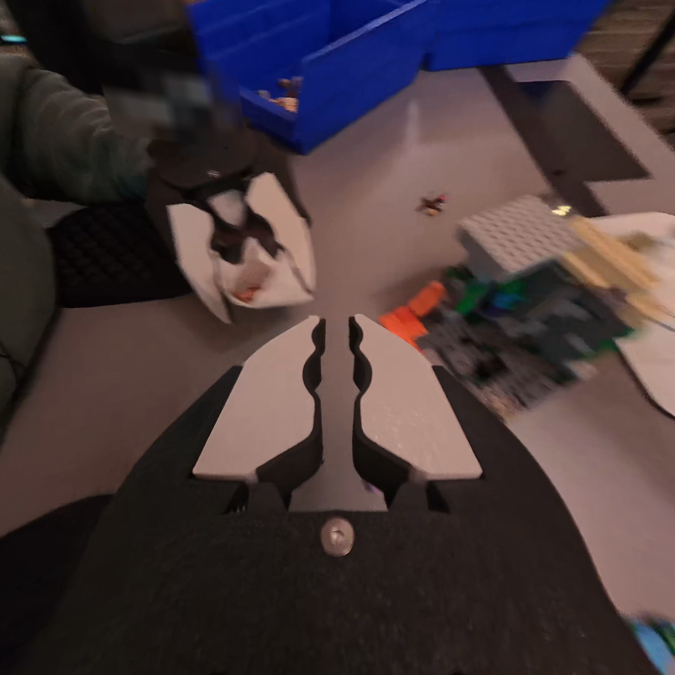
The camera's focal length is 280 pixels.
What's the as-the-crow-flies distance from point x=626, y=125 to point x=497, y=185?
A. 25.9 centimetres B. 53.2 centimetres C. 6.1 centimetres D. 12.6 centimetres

A

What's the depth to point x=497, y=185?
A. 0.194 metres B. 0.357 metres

B

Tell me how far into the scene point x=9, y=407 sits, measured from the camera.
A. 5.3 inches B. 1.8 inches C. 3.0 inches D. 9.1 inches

D

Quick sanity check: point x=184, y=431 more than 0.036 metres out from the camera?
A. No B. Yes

B

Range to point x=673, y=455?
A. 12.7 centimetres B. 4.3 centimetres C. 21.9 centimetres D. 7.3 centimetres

C

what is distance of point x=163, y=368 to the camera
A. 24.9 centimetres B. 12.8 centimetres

A

